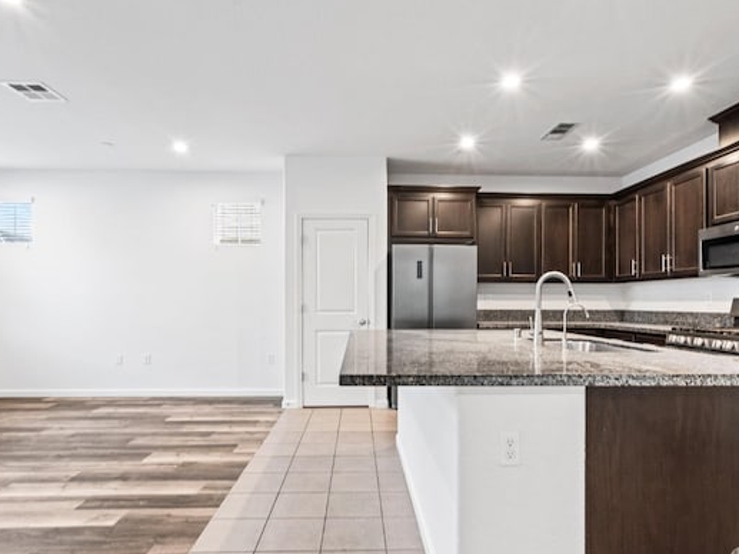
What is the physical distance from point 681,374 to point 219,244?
5164 millimetres

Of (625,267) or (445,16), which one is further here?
(625,267)

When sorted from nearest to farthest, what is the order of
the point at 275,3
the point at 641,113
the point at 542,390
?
the point at 542,390, the point at 275,3, the point at 641,113

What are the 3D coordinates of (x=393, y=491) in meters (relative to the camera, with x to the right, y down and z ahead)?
(0.14, 1.26, 3.00)

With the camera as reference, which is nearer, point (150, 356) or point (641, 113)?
point (641, 113)

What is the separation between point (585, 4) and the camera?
2388 mm

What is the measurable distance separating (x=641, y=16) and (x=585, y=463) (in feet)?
7.05

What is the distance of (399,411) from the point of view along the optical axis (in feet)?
12.3

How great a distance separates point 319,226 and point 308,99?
1.73 metres

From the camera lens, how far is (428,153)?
503 cm

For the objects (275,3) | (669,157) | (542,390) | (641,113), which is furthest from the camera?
(669,157)

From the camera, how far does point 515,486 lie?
5.53ft

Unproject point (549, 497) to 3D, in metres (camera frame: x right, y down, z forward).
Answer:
(0.60, 0.73, 1.69)

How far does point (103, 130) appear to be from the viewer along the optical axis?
14.4 feet

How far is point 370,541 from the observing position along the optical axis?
243 centimetres

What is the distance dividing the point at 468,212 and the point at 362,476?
3.17 meters

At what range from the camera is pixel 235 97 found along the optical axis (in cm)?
361

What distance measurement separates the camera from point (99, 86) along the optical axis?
11.2 ft

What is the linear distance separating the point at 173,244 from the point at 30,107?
7.45ft

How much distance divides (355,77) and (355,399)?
10.5 feet

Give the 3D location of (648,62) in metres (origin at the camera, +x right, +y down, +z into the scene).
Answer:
(1.66, -1.28, 2.99)

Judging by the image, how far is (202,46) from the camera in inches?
111

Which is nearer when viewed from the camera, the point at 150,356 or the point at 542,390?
the point at 542,390
